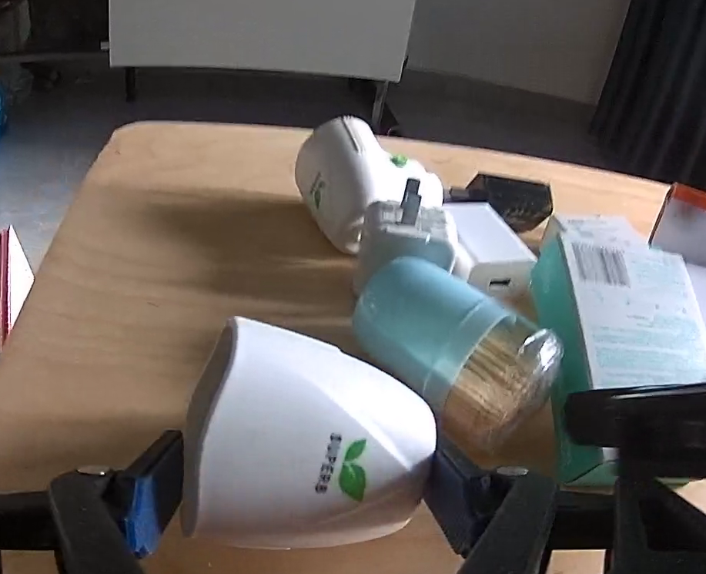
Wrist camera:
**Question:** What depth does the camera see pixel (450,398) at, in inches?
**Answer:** Its depth is about 6.9 inches.

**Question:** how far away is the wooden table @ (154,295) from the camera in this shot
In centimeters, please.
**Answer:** Roughly 22.4 centimeters.

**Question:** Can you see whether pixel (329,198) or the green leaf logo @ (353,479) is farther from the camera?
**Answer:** That's pixel (329,198).

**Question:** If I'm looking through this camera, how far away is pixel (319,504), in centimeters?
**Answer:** That's 11.3 centimeters.

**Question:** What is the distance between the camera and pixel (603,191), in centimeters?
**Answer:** It's roughly 38.1 centimeters from the lens.

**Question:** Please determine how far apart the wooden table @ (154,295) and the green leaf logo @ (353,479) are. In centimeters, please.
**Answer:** Estimated: 14.1 centimeters.

